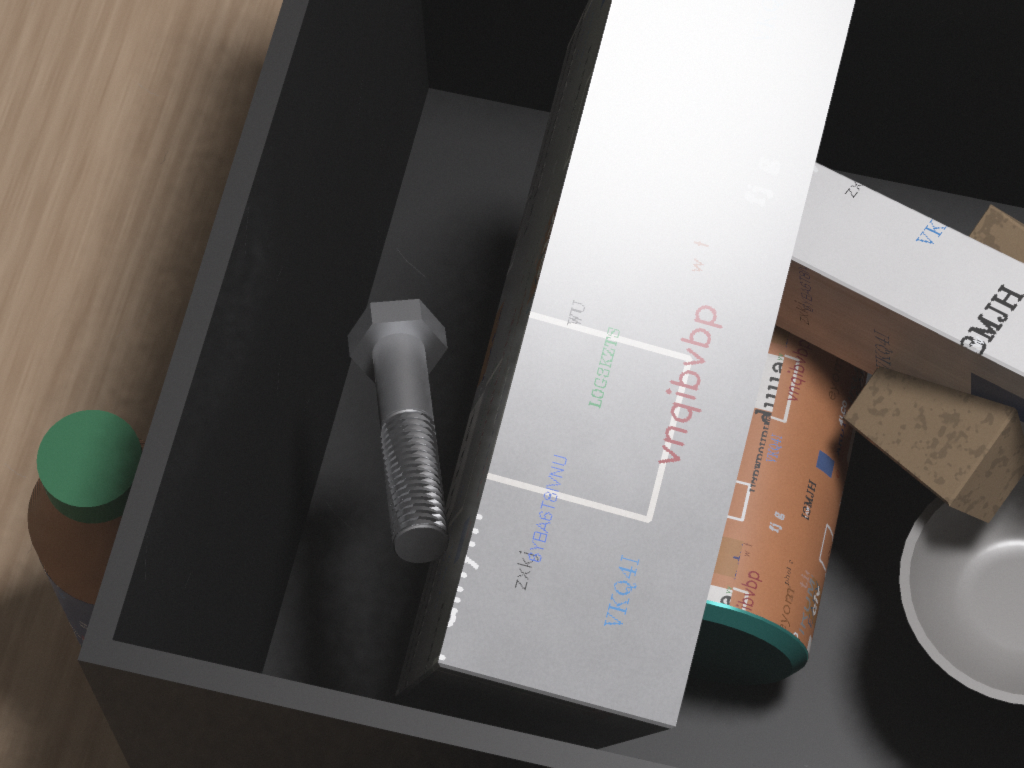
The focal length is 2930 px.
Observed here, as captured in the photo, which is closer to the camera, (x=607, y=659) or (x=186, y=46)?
(x=607, y=659)

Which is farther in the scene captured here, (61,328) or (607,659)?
(61,328)

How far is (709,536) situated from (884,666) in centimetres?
24.1

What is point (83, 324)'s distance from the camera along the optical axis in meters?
1.006

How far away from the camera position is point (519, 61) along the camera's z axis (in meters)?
1.005

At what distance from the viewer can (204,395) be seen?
77.5cm

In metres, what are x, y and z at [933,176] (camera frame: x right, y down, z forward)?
(0.145, -0.072, 1.010)

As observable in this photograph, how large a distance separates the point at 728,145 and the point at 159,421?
162 millimetres

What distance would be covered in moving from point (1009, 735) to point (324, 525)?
0.234 meters

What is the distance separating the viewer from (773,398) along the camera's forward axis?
0.916m

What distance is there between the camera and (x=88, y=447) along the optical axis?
0.835 m

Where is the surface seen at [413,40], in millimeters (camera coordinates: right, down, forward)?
(-33, -116, 984)

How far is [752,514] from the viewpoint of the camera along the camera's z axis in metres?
0.901

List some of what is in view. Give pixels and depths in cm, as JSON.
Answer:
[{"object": "bolt", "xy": [406, 419], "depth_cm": 82.8}]

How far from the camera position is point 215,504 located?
820mm

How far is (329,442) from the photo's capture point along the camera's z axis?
984 mm

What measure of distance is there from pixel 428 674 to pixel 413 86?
0.311 metres

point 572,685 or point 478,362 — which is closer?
point 572,685
